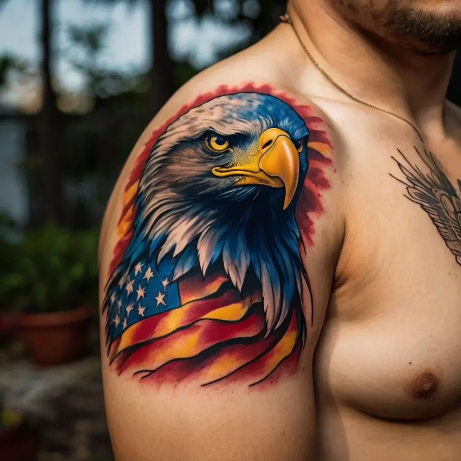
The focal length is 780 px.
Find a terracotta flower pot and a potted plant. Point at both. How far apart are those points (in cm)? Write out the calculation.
Terracotta flower pot: at (56, 335), depth ~ 255.8 cm
Potted plant: at (56, 292), depth ~ 261.1 cm
Difference in the image plane ~ 13.7 cm
Depth difference = 261.1 - 255.8 = 5.3 cm
Straight-line distance = sqrt(difference in the image plane**2 + depth difference**2) = sqrt(13.7**2 + 5.3**2) = 14.7 cm
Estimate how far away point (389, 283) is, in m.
0.901
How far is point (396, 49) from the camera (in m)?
1.036
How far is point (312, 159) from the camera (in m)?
0.908
